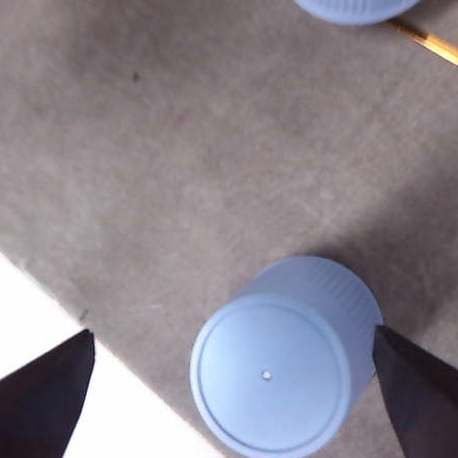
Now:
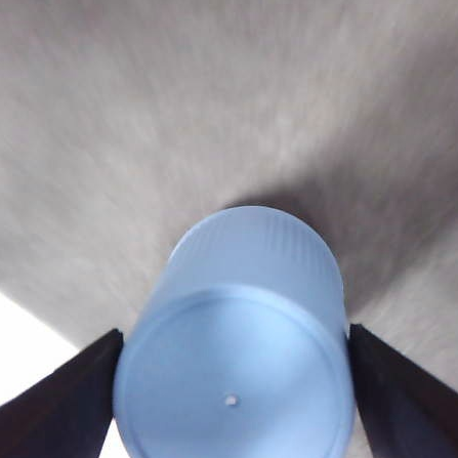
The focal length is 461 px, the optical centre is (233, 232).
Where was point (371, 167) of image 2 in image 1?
[400, 235]
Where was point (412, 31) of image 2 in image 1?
[430, 128]
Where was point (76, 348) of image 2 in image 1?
[147, 387]
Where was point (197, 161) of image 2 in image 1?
[255, 227]
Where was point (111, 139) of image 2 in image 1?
[187, 209]
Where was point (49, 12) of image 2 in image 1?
[150, 115]
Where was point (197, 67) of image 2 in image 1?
[258, 154]
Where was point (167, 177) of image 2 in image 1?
[230, 239]
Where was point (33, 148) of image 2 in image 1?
[127, 214]
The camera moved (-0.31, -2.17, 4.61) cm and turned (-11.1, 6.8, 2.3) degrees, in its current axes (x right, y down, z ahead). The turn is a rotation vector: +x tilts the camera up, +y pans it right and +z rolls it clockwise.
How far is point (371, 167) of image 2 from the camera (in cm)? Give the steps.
In image 1: (400, 235)
Lens distortion: small
Without the rotation = (400, 235) rotated by (11.1, -6.8, -2.3) degrees = (341, 140)
Shift in x = 341 - 371 = -30 px
Pixels from centre = 341 - 233 = 108 px
Depth = (focal length * move right - pixels from centre * move ahead) / shift = (461 * (-0.31) - 108 * 4.61) / (-30) = (-142.91 - 497.88) / (-30) = -640.79 / (-30) = 21.4 cm
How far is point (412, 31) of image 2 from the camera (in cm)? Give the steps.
In image 1: (430, 128)
Lens distortion: small
Without the rotation = (430, 128) rotated by (11.1, -6.8, -2.3) degrees = (372, 28)
Shift in x = 372 - 412 = -40 px
Pixels from centre = 372 - 233 = 139 px
Depth = (focal length * move right - pixels from centre * move ahead) / shift = (461 * (-0.31) - 139 * 4.61) / (-40) = (-142.91 - 640.79) / (-40) = -783.7 / (-40) = 19.6 cm
